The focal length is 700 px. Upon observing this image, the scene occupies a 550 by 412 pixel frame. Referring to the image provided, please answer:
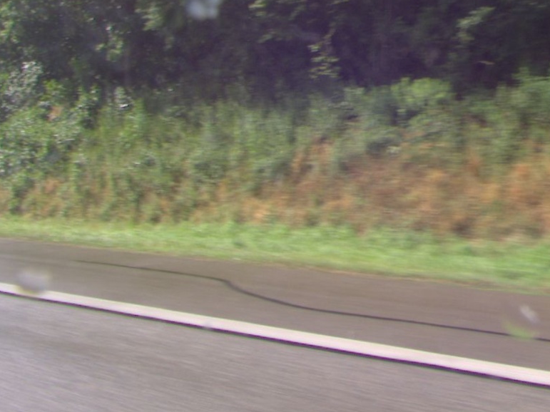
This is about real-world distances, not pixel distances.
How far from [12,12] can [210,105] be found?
9339 mm

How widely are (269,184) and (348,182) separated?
6.80 feet

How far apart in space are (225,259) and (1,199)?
1156cm

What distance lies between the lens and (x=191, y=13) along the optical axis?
67.7 ft

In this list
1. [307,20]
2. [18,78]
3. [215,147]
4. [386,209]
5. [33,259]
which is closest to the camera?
[33,259]

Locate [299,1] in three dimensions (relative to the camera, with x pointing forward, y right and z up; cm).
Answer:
(1638, 58, 465)

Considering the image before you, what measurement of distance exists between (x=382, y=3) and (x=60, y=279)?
38.7 ft

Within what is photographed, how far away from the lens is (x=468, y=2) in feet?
55.7

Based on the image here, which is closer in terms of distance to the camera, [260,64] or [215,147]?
[215,147]

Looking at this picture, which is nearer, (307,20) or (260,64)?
(307,20)

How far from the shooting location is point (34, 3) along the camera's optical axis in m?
24.9

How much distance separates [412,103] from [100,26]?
59.6 ft

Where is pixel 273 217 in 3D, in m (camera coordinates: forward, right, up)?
(13.96, 0.00, -0.21)

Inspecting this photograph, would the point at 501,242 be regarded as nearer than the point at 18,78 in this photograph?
Yes

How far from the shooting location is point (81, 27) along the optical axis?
89.0ft

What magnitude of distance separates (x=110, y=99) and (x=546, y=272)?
16840mm

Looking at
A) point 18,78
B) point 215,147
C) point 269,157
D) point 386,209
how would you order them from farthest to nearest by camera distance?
point 18,78 > point 215,147 > point 269,157 > point 386,209

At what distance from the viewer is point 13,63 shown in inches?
1043

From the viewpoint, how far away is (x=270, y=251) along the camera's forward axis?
11.2m

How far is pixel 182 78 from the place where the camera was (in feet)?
78.4

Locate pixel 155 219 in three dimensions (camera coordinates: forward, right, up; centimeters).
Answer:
(1617, -262, -27)

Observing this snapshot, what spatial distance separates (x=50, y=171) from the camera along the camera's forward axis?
20.8 meters

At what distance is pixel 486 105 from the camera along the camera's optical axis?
14980 millimetres
